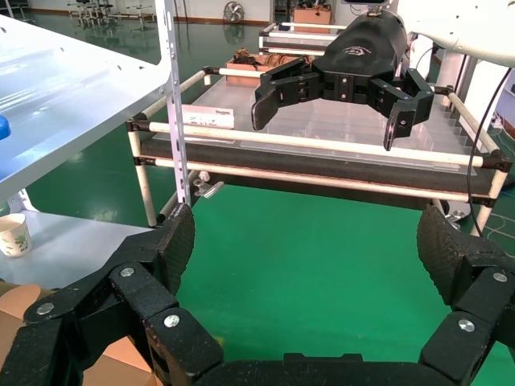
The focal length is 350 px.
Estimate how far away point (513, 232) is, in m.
2.04
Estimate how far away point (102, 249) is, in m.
0.83
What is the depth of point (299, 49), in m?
2.26
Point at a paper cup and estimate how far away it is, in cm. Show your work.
Position in the image: (10, 234)
Edges: (3, 216), (14, 257)
Apparent size = sqrt((14 - 3)**2 + (257 - 216)**2) = 42 px
True size ~ 9.5 cm
Distance = focal length * true size / apparent size = 350 * 9.5 / 42 = 79.2 cm
